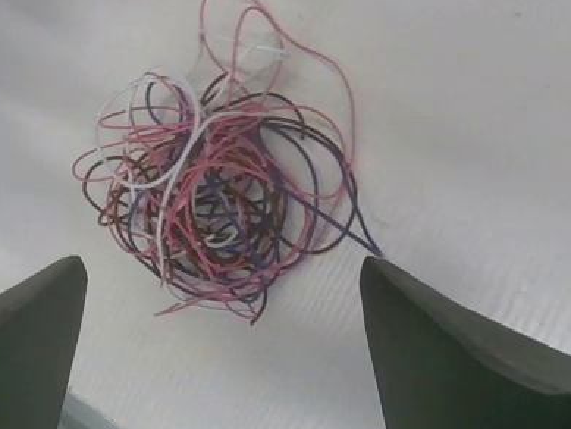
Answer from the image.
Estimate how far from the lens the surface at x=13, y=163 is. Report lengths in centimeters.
31.9 centimeters
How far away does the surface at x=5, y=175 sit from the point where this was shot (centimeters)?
31.9 centimeters
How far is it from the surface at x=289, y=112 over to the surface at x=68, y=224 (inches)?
5.3 inches
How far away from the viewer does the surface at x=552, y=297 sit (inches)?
10.1 inches
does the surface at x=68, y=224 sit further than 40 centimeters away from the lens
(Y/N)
N
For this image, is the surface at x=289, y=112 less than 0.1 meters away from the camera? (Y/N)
N
